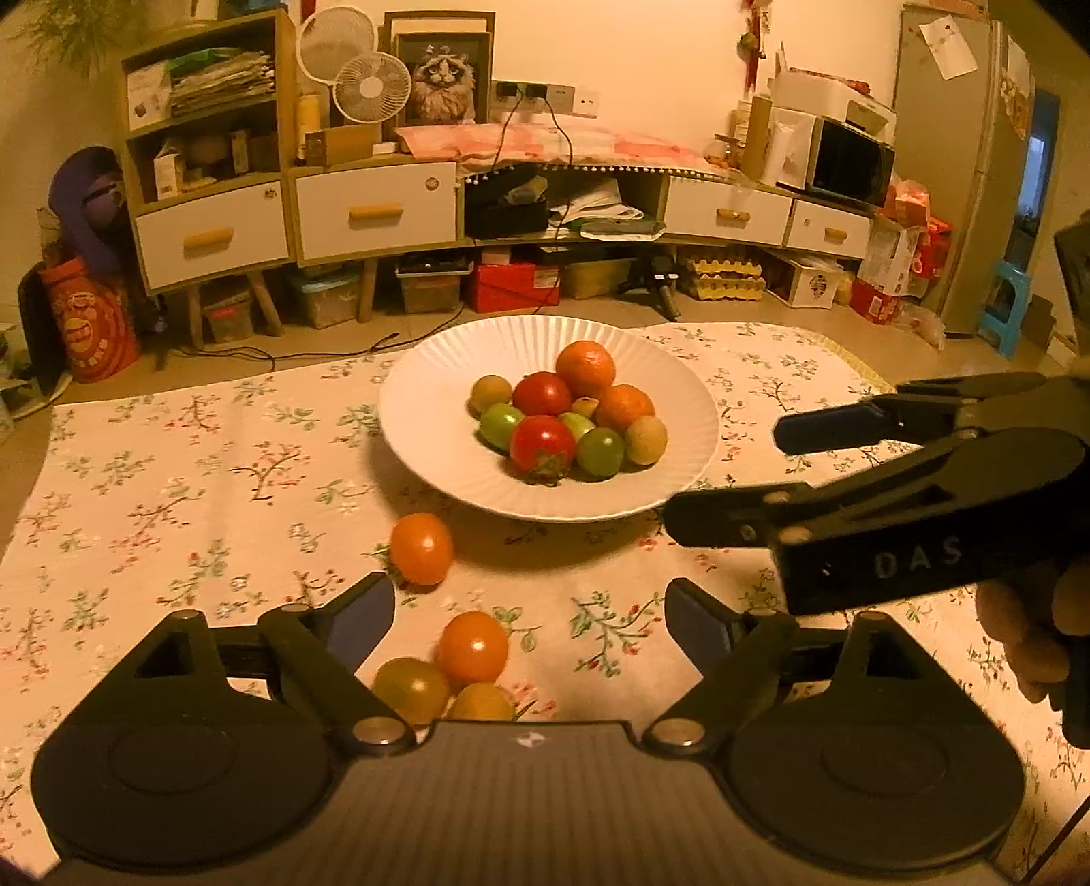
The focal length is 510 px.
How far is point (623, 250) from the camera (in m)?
1.296
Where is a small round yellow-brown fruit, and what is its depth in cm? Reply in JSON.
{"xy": [482, 699], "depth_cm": 18.2}
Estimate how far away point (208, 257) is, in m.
0.904
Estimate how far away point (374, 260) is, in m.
1.091
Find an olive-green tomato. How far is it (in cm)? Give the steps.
Pixel: (501, 420)
Opposite edges: (489, 444), (508, 404)
Apparent size = sqrt((508 - 489)**2 + (444 - 404)**2) = 44 px
Actual size ~ 2.7 cm
Depth = focal length * actual size / apparent size = 510 * 2.7 / 44 = 31.3 cm
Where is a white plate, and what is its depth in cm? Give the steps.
Pixel: (429, 426)
Opposite edges: (379, 406), (719, 431)
Apparent size = sqrt((719 - 379)**2 + (431 - 406)**2) = 341 px
Actual size ~ 20.3 cm
Depth = focal length * actual size / apparent size = 510 * 20.3 / 341 = 30.4 cm
